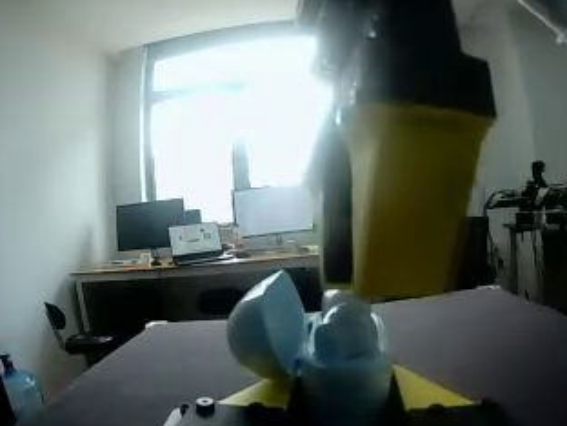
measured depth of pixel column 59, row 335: 165.0 centimetres
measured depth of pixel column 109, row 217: 278.0 centimetres
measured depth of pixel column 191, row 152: 283.1 centimetres
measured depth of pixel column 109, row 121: 286.5 centimetres
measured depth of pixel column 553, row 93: 227.4 centimetres
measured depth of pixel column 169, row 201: 243.9 centimetres
